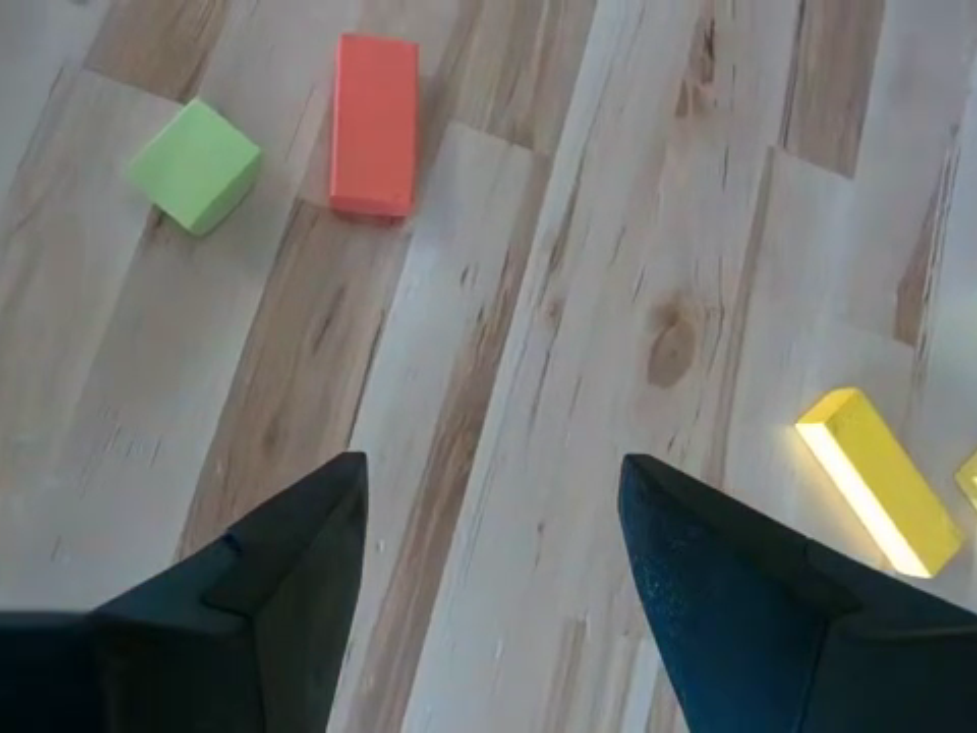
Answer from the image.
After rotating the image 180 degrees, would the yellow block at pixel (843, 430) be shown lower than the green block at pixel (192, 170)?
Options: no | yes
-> no
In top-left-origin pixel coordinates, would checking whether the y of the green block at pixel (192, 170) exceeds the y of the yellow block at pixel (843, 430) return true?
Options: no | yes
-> no
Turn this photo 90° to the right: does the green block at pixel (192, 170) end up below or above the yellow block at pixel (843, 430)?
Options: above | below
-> above
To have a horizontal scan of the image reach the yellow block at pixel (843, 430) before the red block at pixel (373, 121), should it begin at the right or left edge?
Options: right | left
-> right
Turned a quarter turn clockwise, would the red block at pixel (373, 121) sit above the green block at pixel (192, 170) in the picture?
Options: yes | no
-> no
